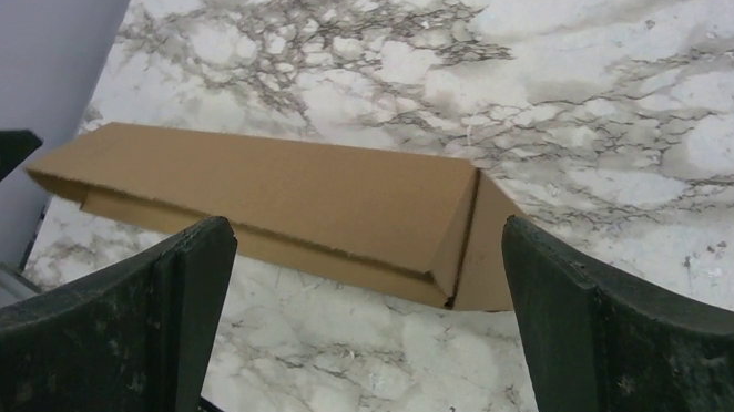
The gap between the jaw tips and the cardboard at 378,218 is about 1.9 inches.
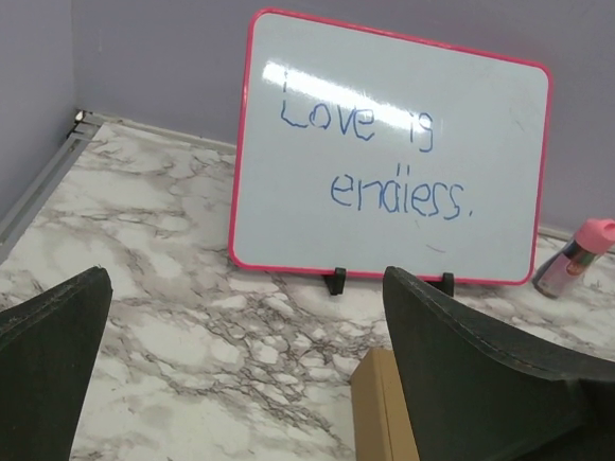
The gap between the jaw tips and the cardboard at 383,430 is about 11.9 inches.
